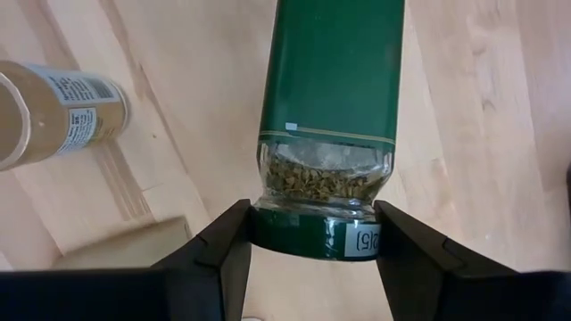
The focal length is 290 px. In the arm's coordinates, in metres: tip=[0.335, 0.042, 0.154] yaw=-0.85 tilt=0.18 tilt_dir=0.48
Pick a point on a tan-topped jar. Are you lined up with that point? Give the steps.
Tan-topped jar: pixel (62, 105)
Spot straight below the gripper: (315, 211)
Error right in the image ≈ -0.137 m
Error up in the image ≈ 0.040 m
Image right, in the arm's axes = (cos(yaw), sin(yaw)) = (cos(-0.85), sin(-0.85)) = (0.660, -0.751)
Image up, in the arm's axes = (-sin(yaw), cos(yaw)) = (0.751, 0.660)
Move = error right × image right + error up × image up = -0.137 × (0.660, -0.751) + 0.040 × (0.751, 0.660) = (-0.060, 0.129) m
Goal = tip + move = (0.335, 0.042) + (-0.060, 0.129) = (0.275, 0.171) m
Distance to move = √((-0.060)² + 0.129²) = 0.142 m
Lined up (within 0.02 m)? 0.142 ≥ 0.02, so no
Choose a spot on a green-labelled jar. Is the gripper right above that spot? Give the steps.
Green-labelled jar: pixel (327, 125)
Spot straight below the gripper: (315, 211)
Error right in the image ≈ 0.001 m
Error up in the image ≈ 0.033 m
Image right, in the arm's axes = (cos(yaw), sin(yaw)) = (cos(-0.85), sin(-0.85)) = (0.660, -0.751)
Image up, in the arm's axes = (-sin(yaw), cos(yaw)) = (0.751, 0.660)
Move = error right × image right + error up × image up = 0.001 × (0.660, -0.751) + 0.033 × (0.751, 0.660) = (0.025, 0.021) m
Goal = tip + move = (0.335, 0.042) + (0.025, 0.021) = (0.360, 0.063) m
Distance to move = √(0.025² + 0.021²) = 0.033 m
Lined up (within 0.02 m)? 0.033 ≥ 0.02, so no
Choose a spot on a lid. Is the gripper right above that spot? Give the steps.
Lid: pixel (14, 112)
Spot straight below the gripper: (315, 211)
Error right in the image ≈ -0.143 m
Error up in the image ≈ 0.036 m
Image right, in the arm's axes = (cos(yaw), sin(yaw)) = (cos(-0.85), sin(-0.85)) = (0.660, -0.751)
Image up, in the arm's axes = (-sin(yaw), cos(yaw)) = (0.751, 0.660)
Move = error right × image right + error up × image up = -0.143 × (0.660, -0.751) + 0.036 × (0.751, 0.660) = (-0.067, 0.131) m
Goal = tip + move = (0.335, 0.042) + (-0.067, 0.131) = (0.268, 0.173) m
Distance to move = √((-0.067)² + 0.131²) = 0.147 m
Lined up (within 0.02 m)? 0.147 ≥ 0.02, so no
